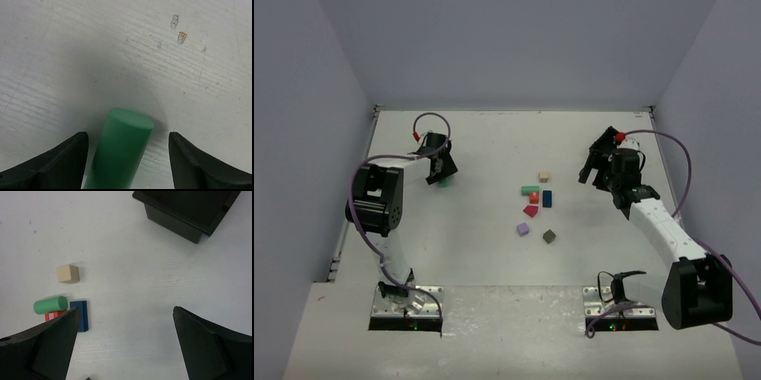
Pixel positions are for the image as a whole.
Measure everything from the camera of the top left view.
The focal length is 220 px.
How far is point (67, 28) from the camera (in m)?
0.130
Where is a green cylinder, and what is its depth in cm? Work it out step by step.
Pixel: (118, 160)
Edge pixels: (95, 151), (137, 167)
Span in pixels = sqrt((137 - 95)**2 + (167 - 151)**2) = 45 px
Actual span ~ 2.9 cm
Distance from the camera = focal length * actual span / span in pixels = 220 * 2.9 / 45 = 14.2 cm
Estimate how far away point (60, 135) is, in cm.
14.7
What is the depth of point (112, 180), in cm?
13.4
